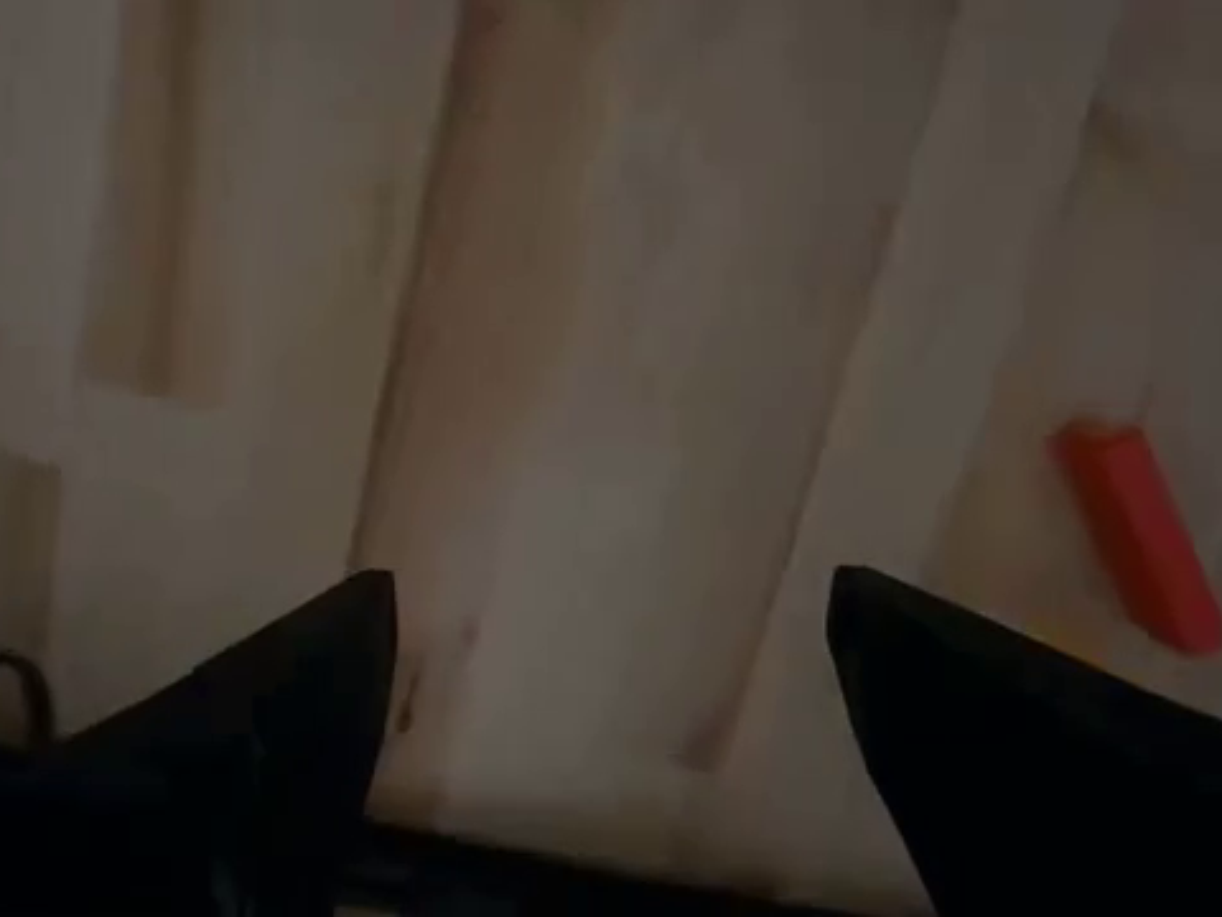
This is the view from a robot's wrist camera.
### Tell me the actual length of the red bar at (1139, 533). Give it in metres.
Roughly 0.079 metres.

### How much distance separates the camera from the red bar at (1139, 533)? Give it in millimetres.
Roughly 242 millimetres.

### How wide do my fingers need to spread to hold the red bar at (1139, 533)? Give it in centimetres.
Roughly 2.8 centimetres.

